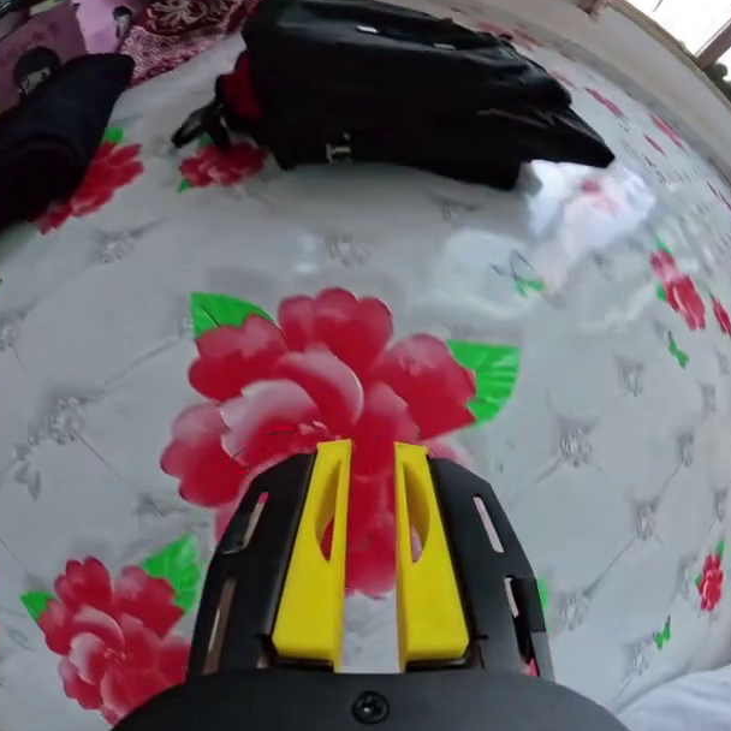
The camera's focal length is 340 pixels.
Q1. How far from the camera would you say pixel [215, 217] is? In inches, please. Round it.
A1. 10 inches

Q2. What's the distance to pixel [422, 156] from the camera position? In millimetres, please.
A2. 317 millimetres

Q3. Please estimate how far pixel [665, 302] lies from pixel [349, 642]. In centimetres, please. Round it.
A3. 53 centimetres

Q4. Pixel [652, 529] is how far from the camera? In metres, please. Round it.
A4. 0.23 metres

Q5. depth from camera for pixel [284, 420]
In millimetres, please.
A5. 206 millimetres

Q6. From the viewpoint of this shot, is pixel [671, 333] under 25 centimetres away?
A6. no

